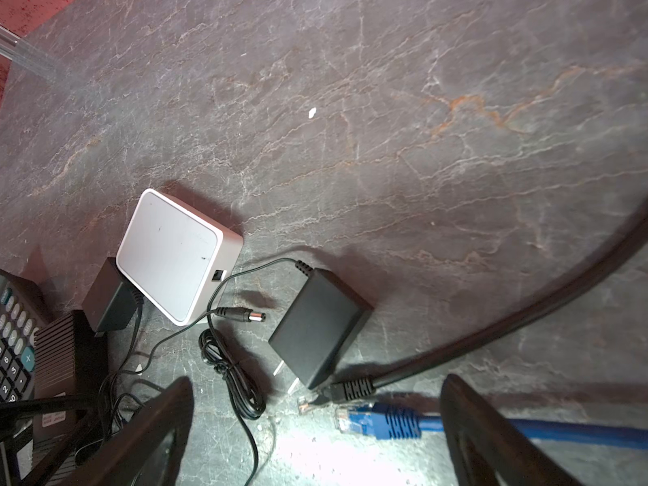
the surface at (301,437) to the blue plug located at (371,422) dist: 4.9 centimetres
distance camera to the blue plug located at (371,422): 14.1 centimetres
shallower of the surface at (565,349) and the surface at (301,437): the surface at (565,349)
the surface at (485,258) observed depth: 14.1 centimetres
